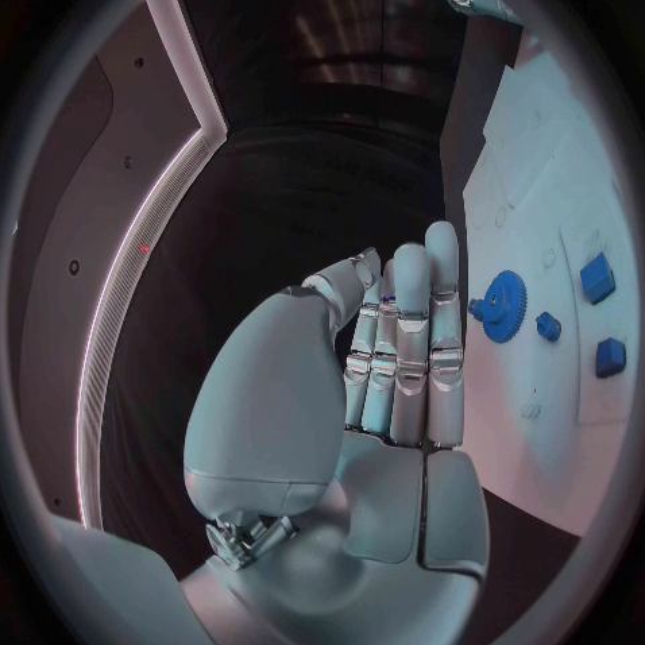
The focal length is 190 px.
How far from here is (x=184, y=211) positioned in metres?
0.966

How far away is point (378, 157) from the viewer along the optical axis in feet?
2.905

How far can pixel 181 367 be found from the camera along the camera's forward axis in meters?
0.675

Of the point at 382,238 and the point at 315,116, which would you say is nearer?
the point at 382,238

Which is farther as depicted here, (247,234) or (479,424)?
(247,234)

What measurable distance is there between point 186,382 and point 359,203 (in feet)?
3.369

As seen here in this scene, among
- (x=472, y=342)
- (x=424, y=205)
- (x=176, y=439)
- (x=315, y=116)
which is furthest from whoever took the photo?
(x=315, y=116)

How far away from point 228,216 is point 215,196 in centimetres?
24.9

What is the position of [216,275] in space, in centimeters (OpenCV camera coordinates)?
(-50.1, -17.6, 78.1)

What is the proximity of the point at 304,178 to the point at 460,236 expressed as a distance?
87.5 centimetres

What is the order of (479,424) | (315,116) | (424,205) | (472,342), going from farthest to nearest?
(315,116)
(424,205)
(472,342)
(479,424)

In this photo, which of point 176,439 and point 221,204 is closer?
point 176,439

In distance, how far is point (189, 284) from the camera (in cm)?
78.9

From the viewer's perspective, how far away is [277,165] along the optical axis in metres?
0.953

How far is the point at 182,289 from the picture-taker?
78.6 cm

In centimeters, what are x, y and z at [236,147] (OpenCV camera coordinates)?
(-66.7, -108.2, 109.3)

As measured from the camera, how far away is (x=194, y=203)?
970mm

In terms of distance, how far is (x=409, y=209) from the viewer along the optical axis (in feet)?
2.542

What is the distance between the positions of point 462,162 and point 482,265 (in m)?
0.247

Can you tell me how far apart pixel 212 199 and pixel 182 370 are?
0.845 m

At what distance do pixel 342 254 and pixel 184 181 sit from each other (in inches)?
50.69

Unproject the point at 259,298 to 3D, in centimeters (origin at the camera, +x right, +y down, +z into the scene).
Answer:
(-25.2, -7.6, 71.5)

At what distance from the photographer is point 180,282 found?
0.800 m
